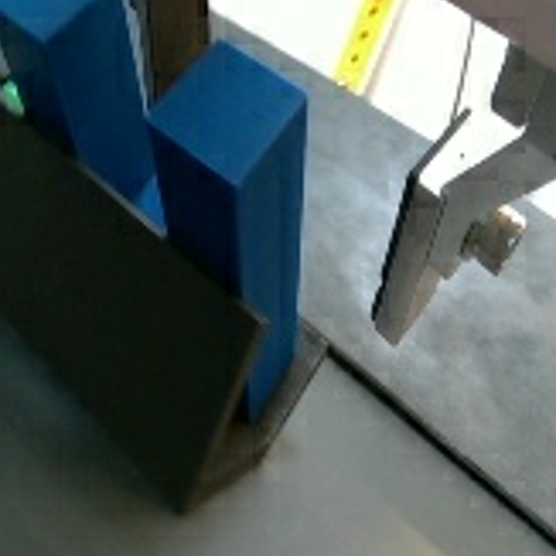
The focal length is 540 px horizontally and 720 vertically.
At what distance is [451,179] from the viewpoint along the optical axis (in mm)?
103

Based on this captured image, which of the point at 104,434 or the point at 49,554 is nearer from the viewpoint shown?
the point at 49,554

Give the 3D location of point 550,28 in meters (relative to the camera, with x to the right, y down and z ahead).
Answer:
(0.032, -0.022, 0.065)

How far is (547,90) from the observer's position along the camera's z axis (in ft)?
0.29

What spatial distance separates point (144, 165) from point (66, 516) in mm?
110

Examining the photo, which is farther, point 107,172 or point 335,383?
point 335,383

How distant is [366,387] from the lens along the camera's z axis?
1.213ft

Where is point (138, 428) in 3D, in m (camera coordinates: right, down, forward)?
(-0.042, 0.034, 0.156)

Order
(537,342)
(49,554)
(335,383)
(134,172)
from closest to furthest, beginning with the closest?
(49,554)
(134,172)
(335,383)
(537,342)

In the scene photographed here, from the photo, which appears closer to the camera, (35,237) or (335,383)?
(35,237)

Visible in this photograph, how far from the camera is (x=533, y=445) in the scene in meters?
0.35

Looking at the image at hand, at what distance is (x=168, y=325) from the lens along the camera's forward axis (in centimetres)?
15.3

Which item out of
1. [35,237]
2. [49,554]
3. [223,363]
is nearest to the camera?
[49,554]

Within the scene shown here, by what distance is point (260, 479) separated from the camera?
7.56 inches

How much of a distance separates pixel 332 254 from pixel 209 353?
275mm

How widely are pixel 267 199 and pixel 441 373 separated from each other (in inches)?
10.40

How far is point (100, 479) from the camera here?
0.14 metres

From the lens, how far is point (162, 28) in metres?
0.14

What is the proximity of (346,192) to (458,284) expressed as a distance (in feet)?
0.34

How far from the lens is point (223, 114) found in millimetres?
133

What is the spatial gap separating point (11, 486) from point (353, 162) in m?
0.38

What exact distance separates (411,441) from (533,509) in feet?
0.26

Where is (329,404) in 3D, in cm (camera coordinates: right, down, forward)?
(2.8, 5.3, 30.1)
